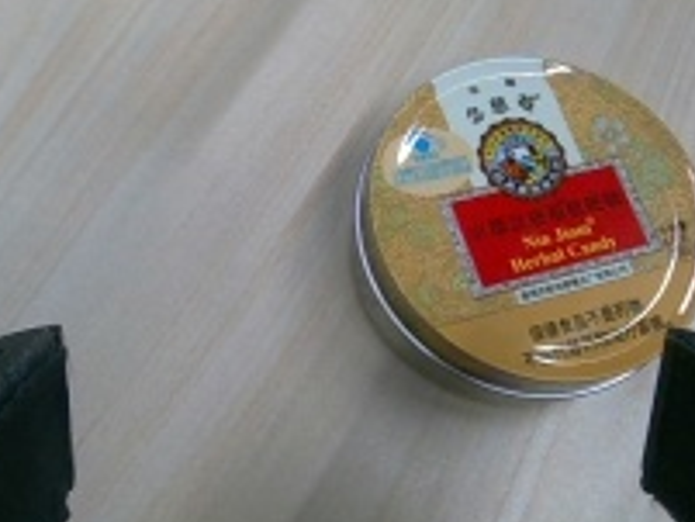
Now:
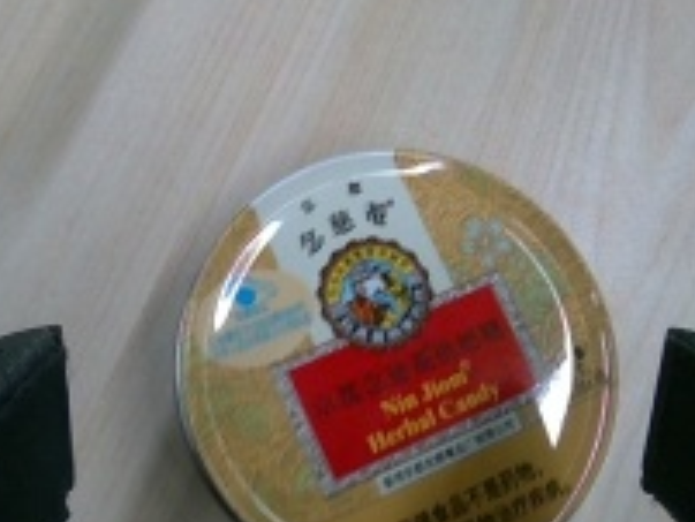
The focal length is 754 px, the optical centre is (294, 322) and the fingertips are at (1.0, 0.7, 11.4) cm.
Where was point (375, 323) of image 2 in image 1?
[521, 179]
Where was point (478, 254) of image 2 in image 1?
[604, 142]
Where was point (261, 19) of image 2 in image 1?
out of view
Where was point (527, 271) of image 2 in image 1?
[643, 160]
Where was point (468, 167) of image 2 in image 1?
[600, 80]
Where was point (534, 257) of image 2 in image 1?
[648, 151]
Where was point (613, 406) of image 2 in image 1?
out of view
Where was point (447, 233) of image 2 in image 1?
[580, 124]
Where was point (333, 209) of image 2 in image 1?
[493, 94]
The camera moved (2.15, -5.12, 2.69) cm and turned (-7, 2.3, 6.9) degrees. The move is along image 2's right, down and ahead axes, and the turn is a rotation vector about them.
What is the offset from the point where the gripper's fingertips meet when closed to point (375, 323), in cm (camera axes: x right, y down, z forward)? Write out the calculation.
Match in image 1: (521, 179)
Lens distortion: small
Corrected for the turn = (521, 179) rotated by (7, -2.3, -6.9) degrees = (471, 58)
Parallax in y = 58 − 323 = -265 px
Pixels from centre = 58 − 322 = -264 px
Depth = (focal length × move down − pixels from centre × move ahead) ÷ parallax = (754 × (-5.12) − (-264) × 2.69) ÷ (-265) = (-3860.48 − (-710.16)) ÷ (-265) = -3150.32 ÷ (-265) = 11.9 cm
Right of the camera = (x − centre x) × depth ÷ focal length = (375 − 294) × 11.9 ÷ 754 = 1.3 cm
Down from the camera = (y − centre y) × depth ÷ focal length = (323 − 322) × 11.9 ÷ 754 = 0.0 cm
From the fingertips = (right, down, depth) − fingertips = (1.3, 0.0, 11.9) − (1.0, 0.7, 11.4) = (0.3, -0.7, 0.5) cm
Is that point where the fingertips would close? maybe
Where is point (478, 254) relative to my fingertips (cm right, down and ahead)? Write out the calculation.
Match in image 1: (604, 142)
Lens distortion: small
Corrected for the turn = (604, 142) rotated by (7, -2.3, -6.9) degrees = (551, 9)
Parallax in y = 9 − 254 = -245 px
Pixels from centre = 9 − 322 = -313 px
Depth = (focal length × move down − pixels from centre × move ahead) ÷ parallax = (754 × (-5.12) − (-313) × 2.69) ÷ (-245) = (-3860.48 − (-841.97)) ÷ (-245) = -3018.51 ÷ (-245) = 12.3 cm
Right of the camera = (x − centre x) × depth ÷ focal length = (478 − 294) × 12.3 ÷ 754 = 3.0 cm
Down from the camera = (y − centre y) × depth ÷ focal length = (254 − 322) × 12.3 ÷ 754 = -1.1 cm
From the fingertips = (right, down, depth) − fingertips = (3.0, -1.1, 12.3) − (1.0, 0.7, 11.4) = (2.0, -1.8, 0.9) cm
Is that point where the fingertips would close? maybe
